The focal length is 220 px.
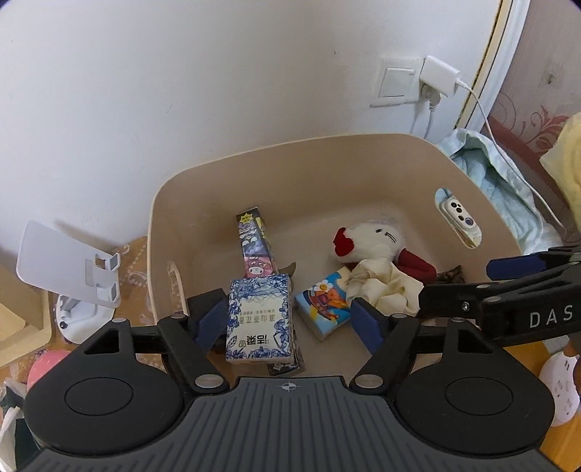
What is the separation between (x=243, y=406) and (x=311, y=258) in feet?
0.708

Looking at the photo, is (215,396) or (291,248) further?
(291,248)

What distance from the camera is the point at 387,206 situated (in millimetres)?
294

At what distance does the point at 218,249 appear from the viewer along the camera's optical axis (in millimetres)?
262

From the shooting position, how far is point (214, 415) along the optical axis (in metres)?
0.042

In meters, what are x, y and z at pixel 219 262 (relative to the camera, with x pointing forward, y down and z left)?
(0.258, 0.024, 0.084)

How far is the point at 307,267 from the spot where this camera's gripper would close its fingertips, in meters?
0.123

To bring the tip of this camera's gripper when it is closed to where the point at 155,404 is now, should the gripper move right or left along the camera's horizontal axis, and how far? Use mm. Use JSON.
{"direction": "left", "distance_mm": 36}

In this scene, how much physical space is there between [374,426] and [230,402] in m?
0.038

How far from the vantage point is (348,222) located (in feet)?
0.930

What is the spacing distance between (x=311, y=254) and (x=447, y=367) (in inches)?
8.38

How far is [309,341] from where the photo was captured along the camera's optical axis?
21.0 centimetres

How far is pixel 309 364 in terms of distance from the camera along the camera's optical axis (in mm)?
197

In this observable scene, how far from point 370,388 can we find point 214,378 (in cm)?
4.6

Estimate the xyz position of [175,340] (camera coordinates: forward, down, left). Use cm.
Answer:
(7.2, 3.8, 4.4)

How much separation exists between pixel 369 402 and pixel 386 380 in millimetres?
10

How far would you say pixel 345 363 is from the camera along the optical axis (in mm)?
197

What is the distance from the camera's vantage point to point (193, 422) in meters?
0.038

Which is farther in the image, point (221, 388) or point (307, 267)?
point (307, 267)

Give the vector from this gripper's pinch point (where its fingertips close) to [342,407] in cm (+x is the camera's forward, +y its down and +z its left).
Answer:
(-8.5, 0.9, -1.4)

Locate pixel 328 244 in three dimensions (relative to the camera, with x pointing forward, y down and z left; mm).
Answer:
(267, 3, -47)

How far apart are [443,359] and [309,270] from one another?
197mm

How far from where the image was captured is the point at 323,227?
27.9 centimetres

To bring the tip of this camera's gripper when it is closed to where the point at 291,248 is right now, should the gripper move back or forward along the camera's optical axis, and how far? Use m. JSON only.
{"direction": "forward", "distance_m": 0.134}

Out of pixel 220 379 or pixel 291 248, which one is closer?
pixel 220 379
